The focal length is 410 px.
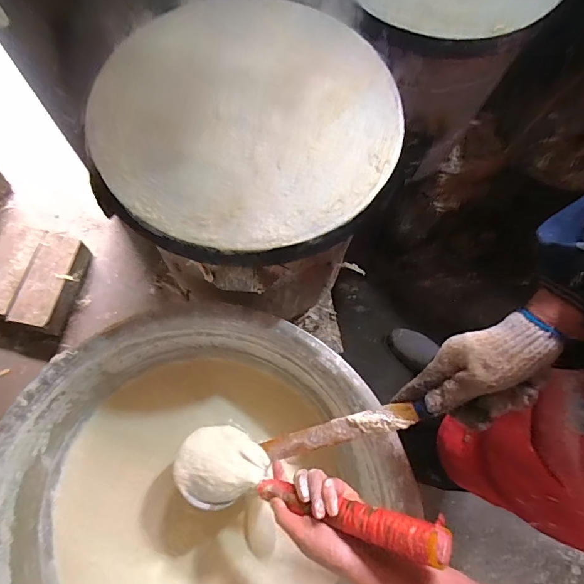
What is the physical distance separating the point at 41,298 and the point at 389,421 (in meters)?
1.23

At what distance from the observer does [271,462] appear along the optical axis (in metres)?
0.53

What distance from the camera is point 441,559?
33.7cm

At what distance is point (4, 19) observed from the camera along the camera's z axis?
72.9 cm

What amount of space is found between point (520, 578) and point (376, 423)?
117.0 centimetres

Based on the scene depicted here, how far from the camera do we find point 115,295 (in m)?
1.41

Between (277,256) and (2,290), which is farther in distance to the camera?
(2,290)

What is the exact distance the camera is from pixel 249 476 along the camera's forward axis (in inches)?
20.61

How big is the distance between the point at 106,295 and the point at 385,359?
3.201ft

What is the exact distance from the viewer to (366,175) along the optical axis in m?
0.49

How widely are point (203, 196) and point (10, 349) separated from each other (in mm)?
1245

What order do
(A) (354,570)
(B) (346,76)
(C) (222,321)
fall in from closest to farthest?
(A) (354,570) → (B) (346,76) → (C) (222,321)

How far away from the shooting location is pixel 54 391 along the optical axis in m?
0.57

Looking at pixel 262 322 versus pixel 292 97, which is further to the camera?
pixel 262 322

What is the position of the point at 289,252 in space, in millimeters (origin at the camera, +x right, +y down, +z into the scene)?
(-3, -45, 462)

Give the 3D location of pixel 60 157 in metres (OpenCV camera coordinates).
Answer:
(-0.850, -0.495, 1.460)

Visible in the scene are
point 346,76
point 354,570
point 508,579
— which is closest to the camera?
point 354,570

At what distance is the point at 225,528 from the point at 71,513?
0.802 ft

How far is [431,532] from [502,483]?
0.31 metres

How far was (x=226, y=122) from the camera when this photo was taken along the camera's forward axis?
1.615ft

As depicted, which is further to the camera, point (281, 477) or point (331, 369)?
point (331, 369)

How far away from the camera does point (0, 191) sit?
57.23 inches

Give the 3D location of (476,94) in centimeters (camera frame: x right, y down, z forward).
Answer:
(33.1, -35.6, 74.8)
